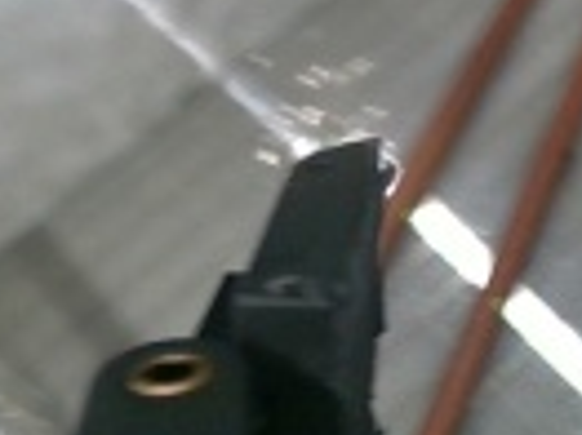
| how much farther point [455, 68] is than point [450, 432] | 3.6 centimetres. |
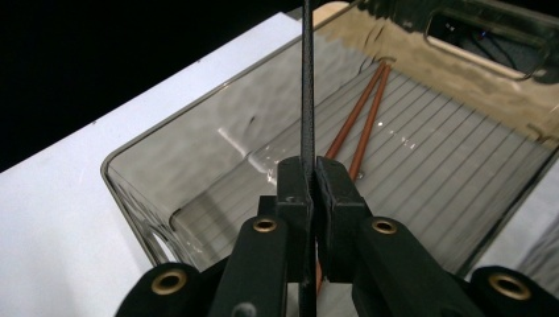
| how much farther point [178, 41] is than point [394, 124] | 10.2 centimetres. |
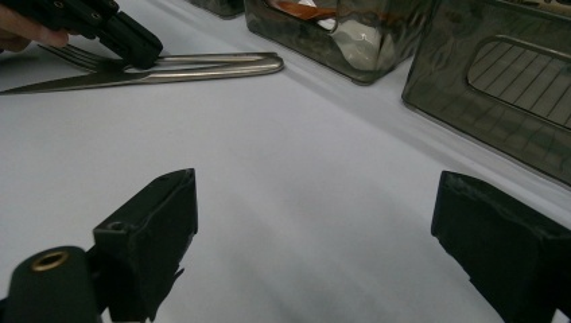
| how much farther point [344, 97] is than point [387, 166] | 4.3 centimetres. |
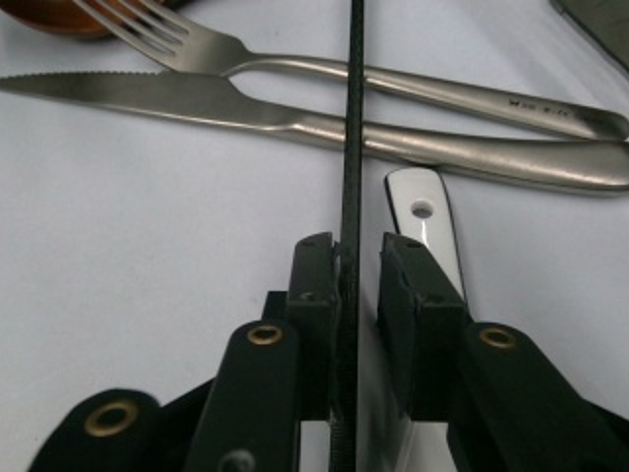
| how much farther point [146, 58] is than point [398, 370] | 8.2 centimetres. |
